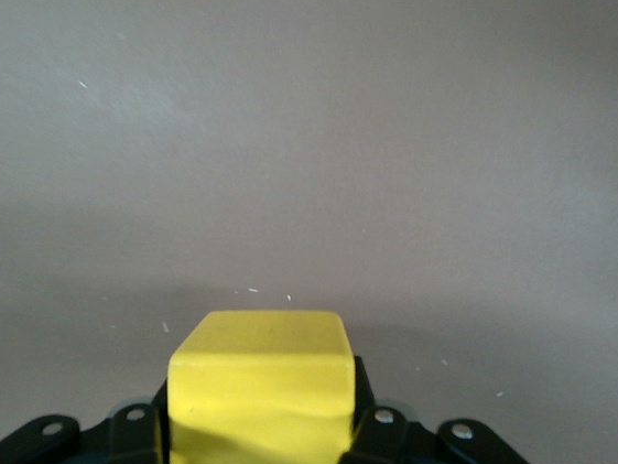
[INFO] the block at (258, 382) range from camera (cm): 11
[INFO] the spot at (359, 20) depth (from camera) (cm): 23
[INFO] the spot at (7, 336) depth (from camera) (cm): 24
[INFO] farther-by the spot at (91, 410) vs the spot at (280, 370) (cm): 13
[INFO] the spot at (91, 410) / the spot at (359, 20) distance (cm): 27
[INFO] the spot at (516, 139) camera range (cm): 23
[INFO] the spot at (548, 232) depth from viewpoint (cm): 24
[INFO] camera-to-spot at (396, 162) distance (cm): 24
